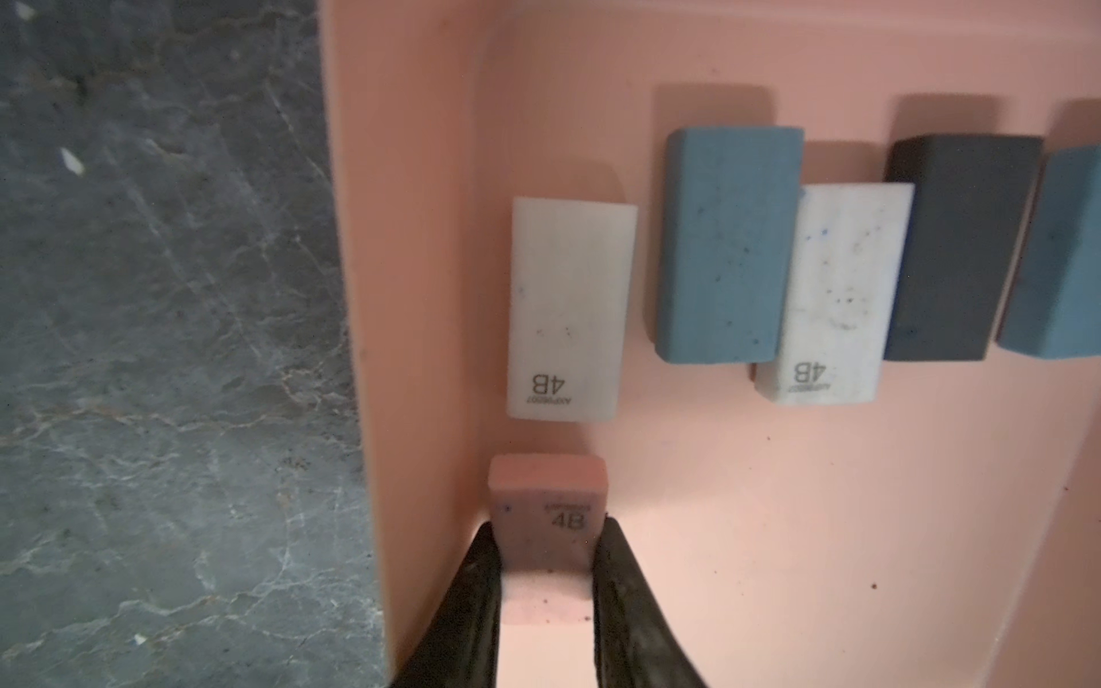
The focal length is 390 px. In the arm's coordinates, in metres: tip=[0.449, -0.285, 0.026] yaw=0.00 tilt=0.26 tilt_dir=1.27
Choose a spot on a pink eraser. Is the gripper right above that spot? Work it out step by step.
Pink eraser: pixel (545, 490)
Going straight down, the gripper lands at: (549, 547)
Offset right in the picture ≈ -0.002 m
Offset up in the picture ≈ 0.023 m
Picture right, in the arm's axes = (cos(yaw), sin(yaw)) = (cos(0.00), sin(0.00)) = (1.000, 0.000)
Picture up, in the arm's axes = (-sin(yaw), cos(yaw)) = (0.000, 1.000)
Move = offset right × picture right + offset up × picture up = -0.002 × (1.000, 0.000) + 0.023 × (0.000, 1.000) = (-0.002, 0.023) m
Goal = tip + move = (0.449, -0.285) + (-0.002, 0.023) = (0.447, -0.262) m
Length of the move = √((-0.002)² + 0.023²) = 0.023 m
Lined up (within 0.02 m)? 0.023 ≥ 0.02, so no
